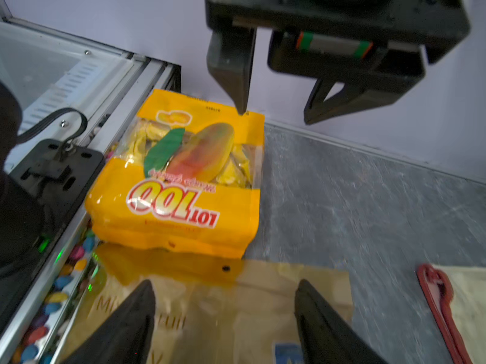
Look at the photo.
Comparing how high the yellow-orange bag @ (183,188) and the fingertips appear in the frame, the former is higher.
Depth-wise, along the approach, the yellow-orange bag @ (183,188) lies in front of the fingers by 81 mm.
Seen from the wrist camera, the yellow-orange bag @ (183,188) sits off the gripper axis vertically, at 7 mm up.
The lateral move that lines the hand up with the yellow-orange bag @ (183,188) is 33 mm to the left.
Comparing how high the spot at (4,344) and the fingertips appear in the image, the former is lower.
